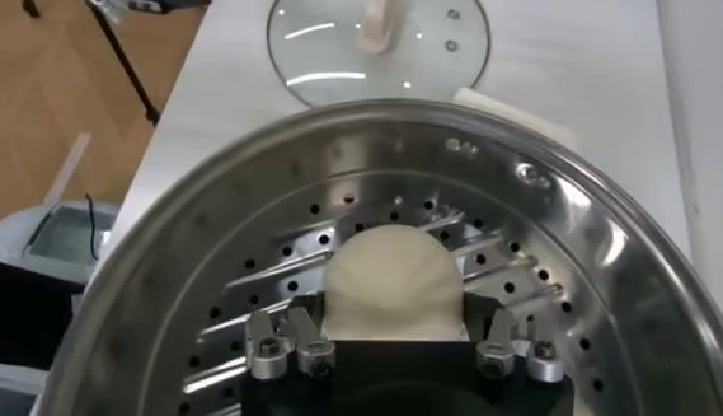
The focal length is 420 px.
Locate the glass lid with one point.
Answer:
(378, 31)

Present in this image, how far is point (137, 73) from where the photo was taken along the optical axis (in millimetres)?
1484

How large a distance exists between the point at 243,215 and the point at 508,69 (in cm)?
39.9

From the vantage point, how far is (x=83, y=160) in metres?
1.346

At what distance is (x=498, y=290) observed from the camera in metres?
0.254

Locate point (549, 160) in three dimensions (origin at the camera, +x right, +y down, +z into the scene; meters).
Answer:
(0.101, -0.025, 0.222)

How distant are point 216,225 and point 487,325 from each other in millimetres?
157

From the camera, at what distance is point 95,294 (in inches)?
7.48

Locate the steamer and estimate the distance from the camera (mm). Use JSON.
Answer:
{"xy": [596, 223], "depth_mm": 213}

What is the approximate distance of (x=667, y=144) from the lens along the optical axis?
18.60 inches

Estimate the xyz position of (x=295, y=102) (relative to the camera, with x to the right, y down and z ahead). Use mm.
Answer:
(-76, -122, 489)

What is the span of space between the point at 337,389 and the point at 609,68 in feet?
1.790

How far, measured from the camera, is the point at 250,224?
0.270 metres

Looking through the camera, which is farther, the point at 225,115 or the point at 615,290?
the point at 225,115

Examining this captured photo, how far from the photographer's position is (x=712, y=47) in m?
0.453

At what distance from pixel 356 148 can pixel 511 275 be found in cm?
12.3

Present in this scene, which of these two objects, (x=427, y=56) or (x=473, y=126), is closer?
(x=473, y=126)

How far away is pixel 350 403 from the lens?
0.132 metres

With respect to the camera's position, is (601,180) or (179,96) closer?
(601,180)
